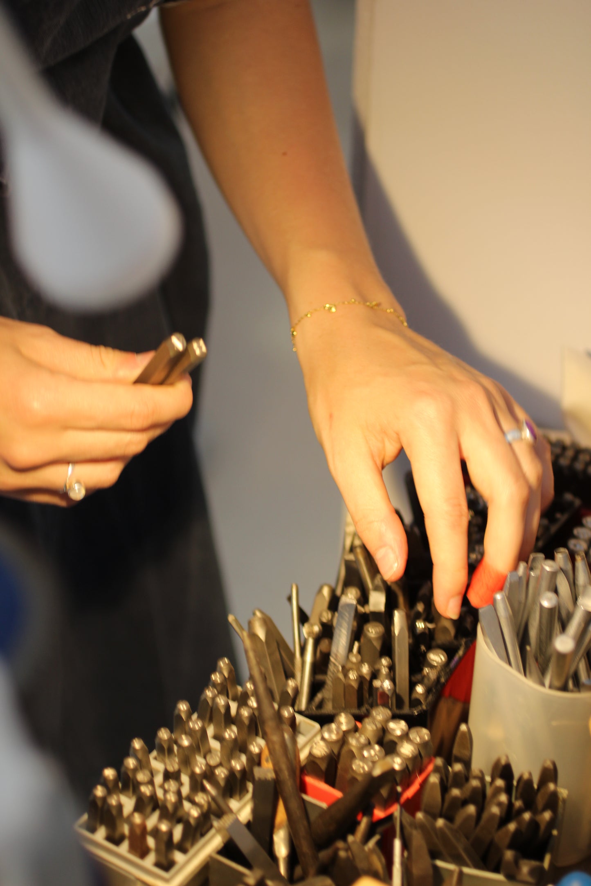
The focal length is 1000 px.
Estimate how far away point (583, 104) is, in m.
0.691
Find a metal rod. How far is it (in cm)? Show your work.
Position in the image: (279, 758)
Endpoints: (231, 615), (313, 875)
Size in the image = sqrt((313 - 231)^2 + (875 - 615)^2) = 273 px
Actual size: about 10.7 cm
Depth = focal length * actual size / size in the image = 1000 * 10.7 / 273 = 39.2 cm
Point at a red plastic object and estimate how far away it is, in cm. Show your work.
Position in the image: (379, 814)
Endpoints: (301, 791), (420, 793)
Size in the image = sqrt((420 - 301)^2 + (793 - 791)^2) = 119 px
Actual size: about 4.9 cm
Depth = focal length * actual size / size in the image = 1000 * 4.9 / 119 = 41.2 cm
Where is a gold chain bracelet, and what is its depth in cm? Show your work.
Position in the image: (338, 305)
Endpoints: (294, 323), (401, 314)
Size in the image = sqrt((401 - 294)^2 + (323 - 314)^2) = 107 px
Actual size: about 6.4 cm
Depth = focal length * actual size / size in the image = 1000 * 6.4 / 107 = 59.8 cm
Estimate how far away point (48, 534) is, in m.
0.678
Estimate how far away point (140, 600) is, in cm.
77.3
